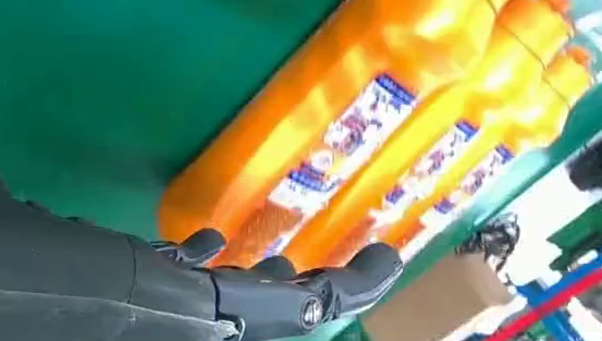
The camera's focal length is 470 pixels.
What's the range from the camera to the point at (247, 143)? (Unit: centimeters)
27.9
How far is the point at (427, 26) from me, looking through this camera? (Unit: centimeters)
23.6
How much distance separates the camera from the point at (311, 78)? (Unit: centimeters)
26.1
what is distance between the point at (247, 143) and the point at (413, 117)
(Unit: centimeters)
11.9
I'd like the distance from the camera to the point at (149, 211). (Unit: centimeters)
34.0
